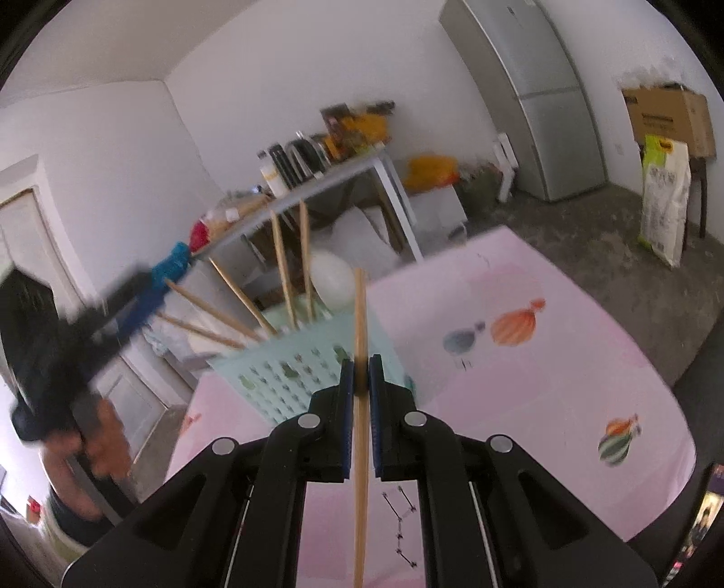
Query: In the actual world, the point at (472, 158) is how far from the point at (526, 283)?
A: 1.43 meters
B: 1.01 meters
C: 2.02 meters
Result: C: 2.02 meters
Query: In the actual world, the point at (329, 191) is how far from the point at (386, 438)?
A: 0.99 meters
B: 2.06 meters
Result: B: 2.06 meters
Query: In the actual world, the point at (486, 369) is how far from the point at (347, 97)?
A: 2.25 meters
B: 0.26 meters
C: 1.10 meters
D: 0.54 meters
Result: A: 2.25 meters
Query: What's the depth of the point at (329, 191) in this frame?
A: 1.29 meters
B: 1.95 meters
Result: B: 1.95 meters
Query: In terms of distance from the camera, does the point at (472, 158) exceed the point at (156, 433)?
A: No
B: Yes
Result: B: Yes
